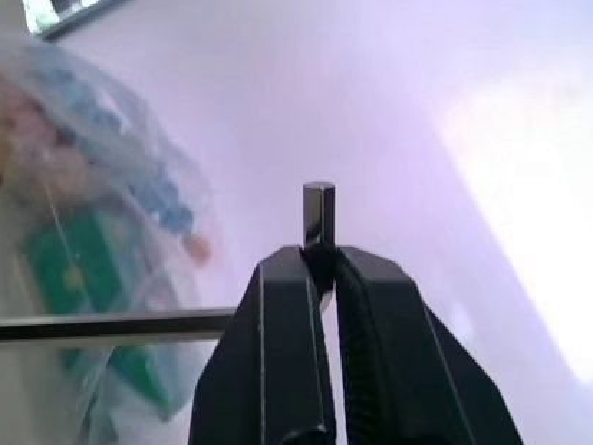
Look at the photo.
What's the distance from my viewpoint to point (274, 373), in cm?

6.5 centimetres.

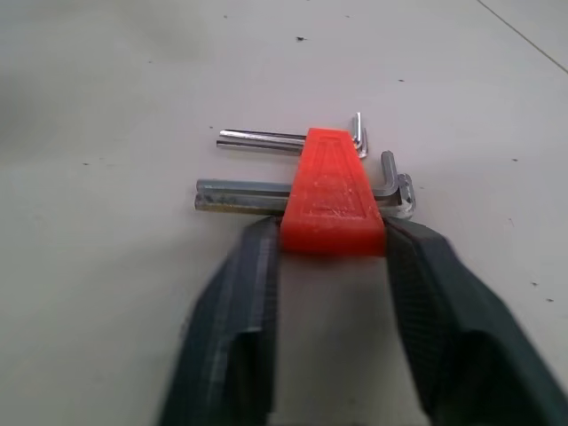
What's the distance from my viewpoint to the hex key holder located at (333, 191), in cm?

10.2 centimetres.

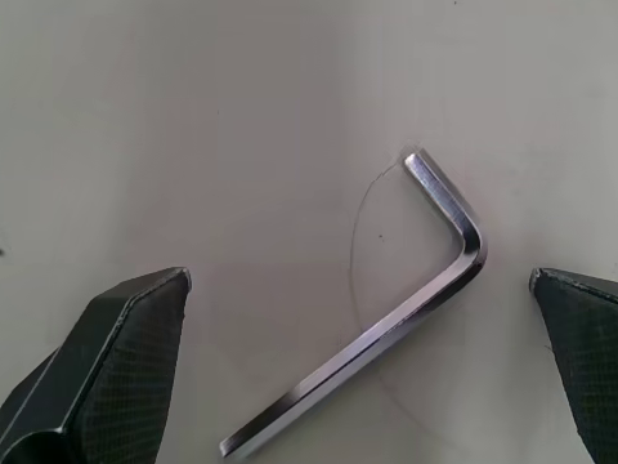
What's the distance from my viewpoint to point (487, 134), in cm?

10.9 centimetres.

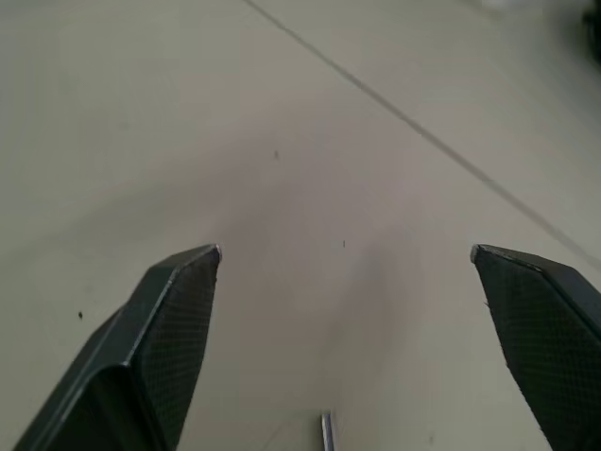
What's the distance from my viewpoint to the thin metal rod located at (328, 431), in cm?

10.9 centimetres.

